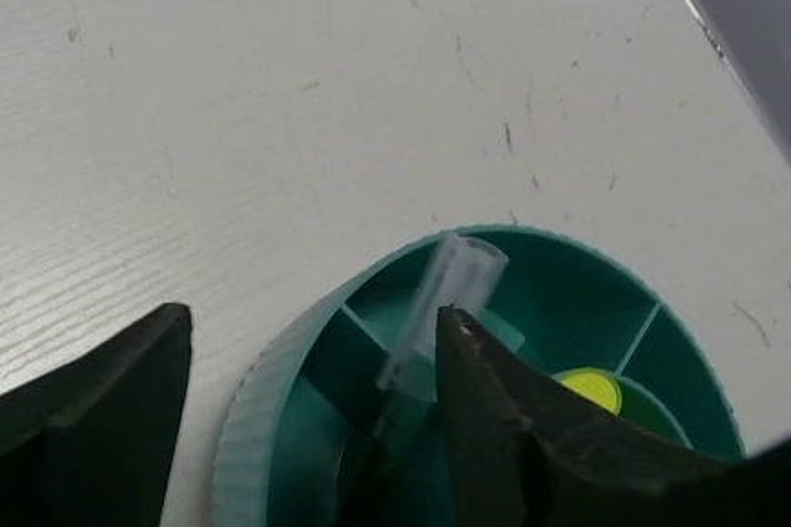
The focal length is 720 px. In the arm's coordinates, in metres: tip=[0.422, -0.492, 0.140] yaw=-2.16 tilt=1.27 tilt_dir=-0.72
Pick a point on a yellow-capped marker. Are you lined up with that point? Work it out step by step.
Yellow-capped marker: at (602, 380)
Where the gripper would land if lowered straight down: (195, 396)
Error right in the picture ≈ 0.069 m
Error up in the picture ≈ -0.009 m (measured in the arm's xy plane; from this camera angle, the point appears above the landing spot)
Picture right, in the arm's axes = (cos(yaw), sin(yaw)) = (cos(-2.16), sin(-2.16)) = (-0.556, -0.831)
Picture up, in the arm's axes = (-sin(yaw), cos(yaw)) = (0.831, -0.556)
Move = error right × picture right + error up × picture up = 0.069 × (-0.556, -0.831) + (-0.009) × (0.831, -0.556) = (-0.046, -0.052) m
New position = tip + move = (0.422, -0.492) + (-0.046, -0.052) = (0.376, -0.544) m
Distance to move = √((-0.046)² + (-0.052)²) = 0.069 m
Lined up (within 0.02 m)? 0.069 ≥ 0.02, so no
